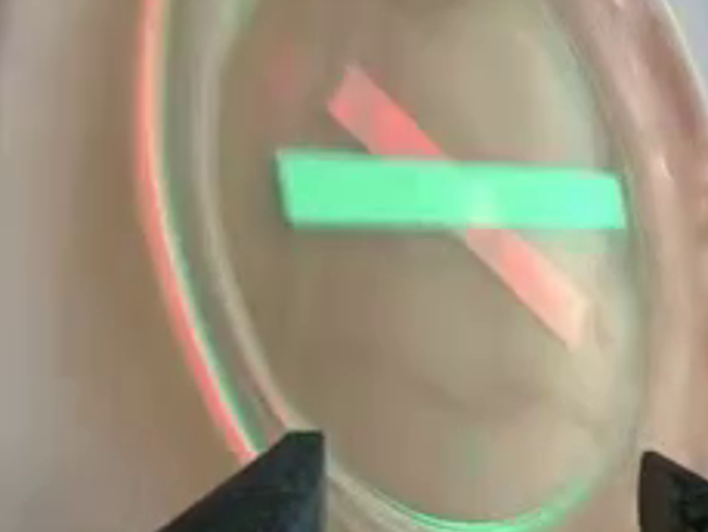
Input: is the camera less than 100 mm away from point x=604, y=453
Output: No.
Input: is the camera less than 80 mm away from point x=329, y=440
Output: No.
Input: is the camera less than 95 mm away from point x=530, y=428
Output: No.
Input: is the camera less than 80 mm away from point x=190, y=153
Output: No.
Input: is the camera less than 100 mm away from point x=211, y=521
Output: Yes.
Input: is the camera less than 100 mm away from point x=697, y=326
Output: No.
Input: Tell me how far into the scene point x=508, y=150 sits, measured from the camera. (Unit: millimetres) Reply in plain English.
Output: From the viewpoint of this photo, point x=508, y=150 is 200 mm away.
